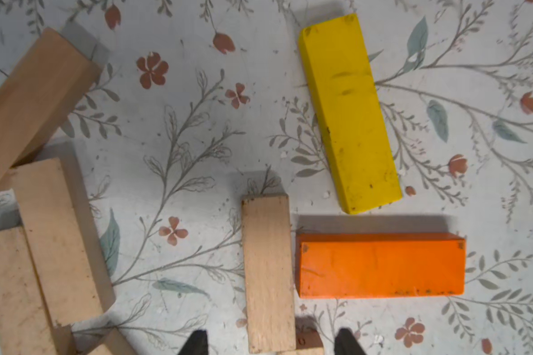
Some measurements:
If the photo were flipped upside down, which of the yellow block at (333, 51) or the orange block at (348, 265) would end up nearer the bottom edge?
the yellow block

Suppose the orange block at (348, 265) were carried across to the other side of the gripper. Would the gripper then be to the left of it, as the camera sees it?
no

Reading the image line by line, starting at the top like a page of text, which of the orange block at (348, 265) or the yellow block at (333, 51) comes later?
the orange block

